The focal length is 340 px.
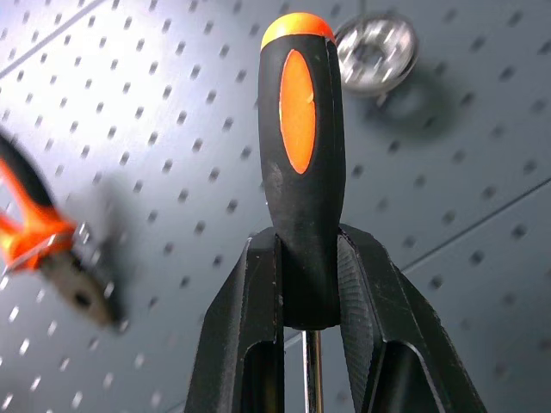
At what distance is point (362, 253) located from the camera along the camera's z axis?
0.250 feet

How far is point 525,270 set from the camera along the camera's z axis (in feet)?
0.582

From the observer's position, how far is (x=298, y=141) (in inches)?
3.37

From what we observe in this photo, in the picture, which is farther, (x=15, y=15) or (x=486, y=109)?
(x=15, y=15)

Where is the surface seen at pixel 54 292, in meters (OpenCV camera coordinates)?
(-0.160, 0.062, 0.246)

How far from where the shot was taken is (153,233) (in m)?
0.232

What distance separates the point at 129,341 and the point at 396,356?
21.2cm

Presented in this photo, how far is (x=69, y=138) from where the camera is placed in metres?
0.261

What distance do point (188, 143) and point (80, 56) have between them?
134 millimetres

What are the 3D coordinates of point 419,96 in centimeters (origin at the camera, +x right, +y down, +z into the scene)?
(9.1, -6.9, 20.9)

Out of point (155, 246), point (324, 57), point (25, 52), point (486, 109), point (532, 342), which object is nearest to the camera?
point (324, 57)

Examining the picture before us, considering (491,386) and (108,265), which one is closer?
(491,386)

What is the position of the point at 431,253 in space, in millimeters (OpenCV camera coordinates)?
(90, 26, 191)

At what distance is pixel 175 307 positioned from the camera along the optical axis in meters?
0.220

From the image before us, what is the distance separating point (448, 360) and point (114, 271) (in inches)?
8.95

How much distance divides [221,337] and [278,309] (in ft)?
0.039

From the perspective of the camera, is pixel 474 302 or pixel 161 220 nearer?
pixel 474 302

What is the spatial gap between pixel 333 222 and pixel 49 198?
20.4 cm

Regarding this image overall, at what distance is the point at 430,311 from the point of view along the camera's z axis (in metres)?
0.065

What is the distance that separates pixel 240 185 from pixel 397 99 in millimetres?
113

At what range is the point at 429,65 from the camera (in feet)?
0.693

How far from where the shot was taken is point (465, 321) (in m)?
0.180

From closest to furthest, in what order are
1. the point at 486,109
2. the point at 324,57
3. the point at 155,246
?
the point at 324,57 → the point at 486,109 → the point at 155,246
